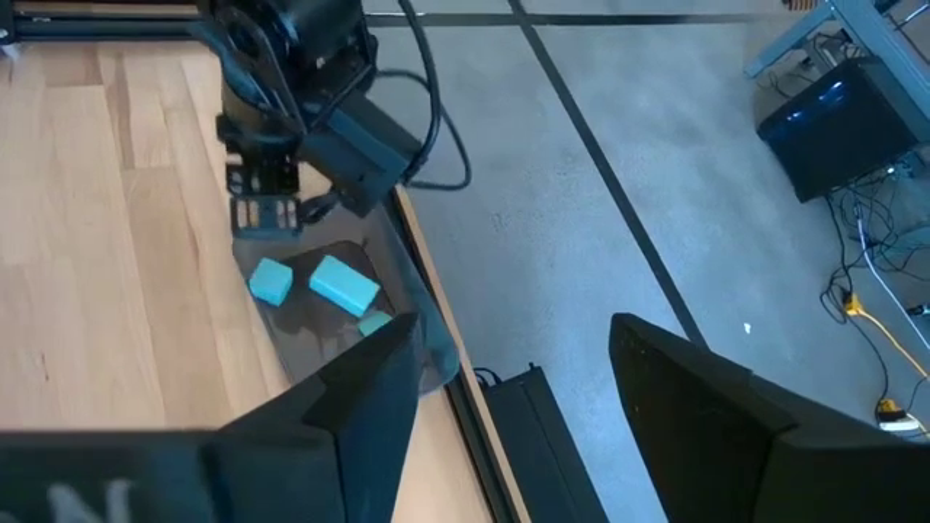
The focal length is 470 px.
Next: overall length of the teal block at pixel <337, 282>. Use inches. Number only. 2.5
Is the breadth of the teal block at pixel <337, 282> smaller than 2.7 in? Answer yes or no. Yes.
Estimate how far from the lens the teal block at pixel <337, 282> is. Use inches. Number only. 18.2
